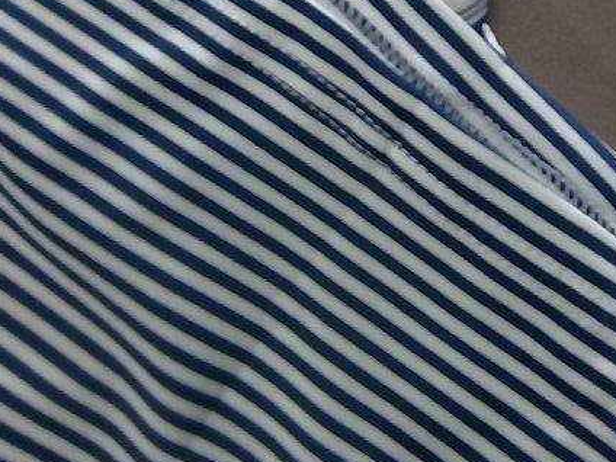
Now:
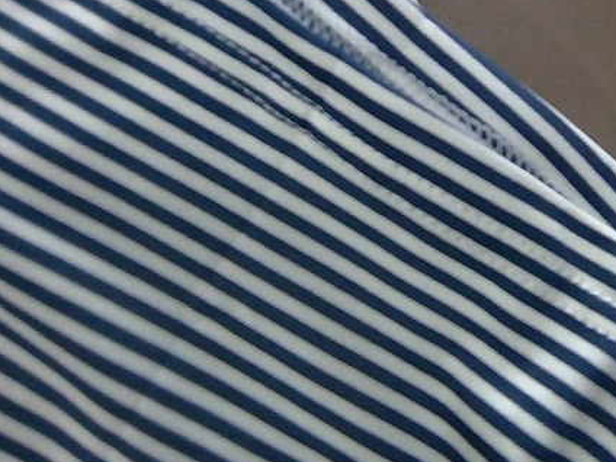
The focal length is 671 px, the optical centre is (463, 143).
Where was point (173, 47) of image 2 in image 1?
[268, 78]
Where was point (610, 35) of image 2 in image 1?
out of view
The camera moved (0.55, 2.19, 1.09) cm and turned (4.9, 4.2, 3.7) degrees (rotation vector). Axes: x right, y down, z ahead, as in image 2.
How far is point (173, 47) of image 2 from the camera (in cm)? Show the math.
Match in image 1: (268, 78)
Lens distortion: small
Corrected for the turn = (268, 78) rotated by (-4.9, -4.2, -3.7) degrees = (212, 149)
Parallax in y = 149 − 47 = 102 px
Pixels from centre = 149 − 143 = 6 px
Depth = (focal length × move down − pixels from centre × move ahead) ÷ parallax = (671 × 2.19 − 6 × 1.09) ÷ 102 = (1469.49 − 6.54) ÷ 102 = 1462.95 ÷ 102 = 14.3 cm
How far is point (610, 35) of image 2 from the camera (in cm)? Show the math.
Match in image 1: out of view, so can't triangulate
Estimated depth ≈ 16.2 cm
